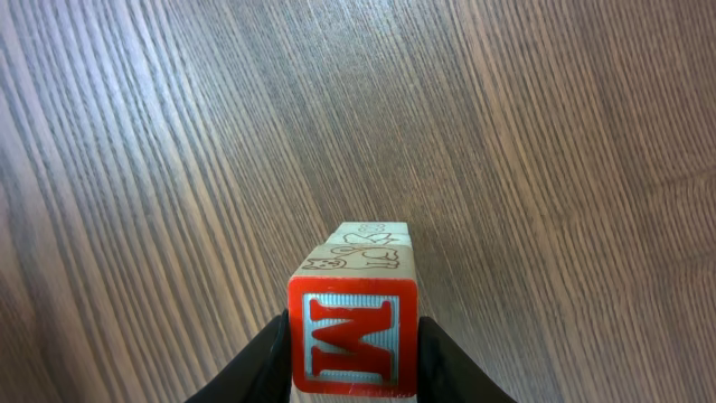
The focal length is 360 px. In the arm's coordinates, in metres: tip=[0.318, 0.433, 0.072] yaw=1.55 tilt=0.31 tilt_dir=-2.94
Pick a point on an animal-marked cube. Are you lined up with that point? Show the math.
Animal-marked cube: at (351, 284)
Going straight down, the gripper lands at: (353, 333)
Error right in the picture ≈ 0.000 m
Error up in the picture ≈ 0.016 m
Picture right, in the arm's axes = (cos(yaw), sin(yaw)) = (cos(1.55), sin(1.55)) = (0.021, 1.000)
Picture up, in the arm's axes = (-sin(yaw), cos(yaw)) = (-1.000, 0.021)
Move = error right × picture right + error up × picture up = 0.000 × (0.021, 1.000) + 0.016 × (-1.000, 0.021) = (-0.016, 0.000) m
Target = tip + move = (0.318, 0.433) + (-0.016, 0.000) = (0.302, 0.433) m
Distance to move = √((-0.016)² + 0.000²) = 0.016 m
Lined up (within 0.02 m)? 0.016 < 0.02, so yes
